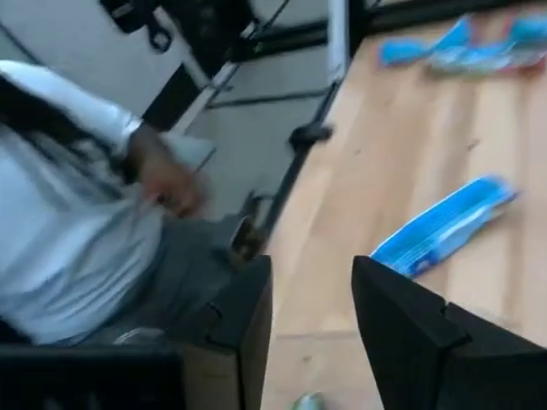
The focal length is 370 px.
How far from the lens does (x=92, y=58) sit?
6.426 feet

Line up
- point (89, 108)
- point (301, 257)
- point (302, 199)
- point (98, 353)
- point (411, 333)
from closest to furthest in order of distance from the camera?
point (98, 353), point (411, 333), point (301, 257), point (302, 199), point (89, 108)

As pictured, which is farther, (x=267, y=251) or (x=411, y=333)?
(x=267, y=251)

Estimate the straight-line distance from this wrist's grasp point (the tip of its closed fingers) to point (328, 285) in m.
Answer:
0.233

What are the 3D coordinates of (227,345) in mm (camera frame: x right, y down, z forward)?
(-7, 22, 57)

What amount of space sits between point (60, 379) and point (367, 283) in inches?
2.74

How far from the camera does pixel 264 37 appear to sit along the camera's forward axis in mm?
684

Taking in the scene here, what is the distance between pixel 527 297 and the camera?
0.849 feet

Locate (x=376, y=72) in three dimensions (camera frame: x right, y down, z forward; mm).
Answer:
(142, -183, 505)

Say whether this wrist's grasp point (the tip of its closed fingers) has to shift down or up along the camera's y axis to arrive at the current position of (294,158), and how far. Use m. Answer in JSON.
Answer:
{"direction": "up", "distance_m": 0.077}

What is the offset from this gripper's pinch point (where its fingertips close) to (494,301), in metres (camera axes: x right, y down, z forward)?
(0.150, 0.052, 0.158)

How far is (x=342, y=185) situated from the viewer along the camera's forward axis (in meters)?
0.402

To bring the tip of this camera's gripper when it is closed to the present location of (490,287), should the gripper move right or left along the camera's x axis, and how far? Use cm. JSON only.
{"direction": "right", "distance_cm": 15.1}

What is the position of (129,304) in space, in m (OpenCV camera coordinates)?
(-0.281, 0.194, 0.719)

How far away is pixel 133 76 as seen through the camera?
2.168 meters

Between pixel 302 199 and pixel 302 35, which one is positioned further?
pixel 302 35

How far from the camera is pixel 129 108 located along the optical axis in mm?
2162

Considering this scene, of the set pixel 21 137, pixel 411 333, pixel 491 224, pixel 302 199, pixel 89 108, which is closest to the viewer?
pixel 411 333

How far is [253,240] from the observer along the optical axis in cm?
37.2

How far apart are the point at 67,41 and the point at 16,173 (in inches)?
62.53

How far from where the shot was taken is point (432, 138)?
0.390 metres

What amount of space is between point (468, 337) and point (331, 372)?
25.0 cm

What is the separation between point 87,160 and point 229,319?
2.399ft

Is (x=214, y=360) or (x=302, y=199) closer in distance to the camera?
(x=214, y=360)

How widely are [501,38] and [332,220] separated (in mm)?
307

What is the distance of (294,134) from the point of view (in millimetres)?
483

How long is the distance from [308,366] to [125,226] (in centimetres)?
53.6
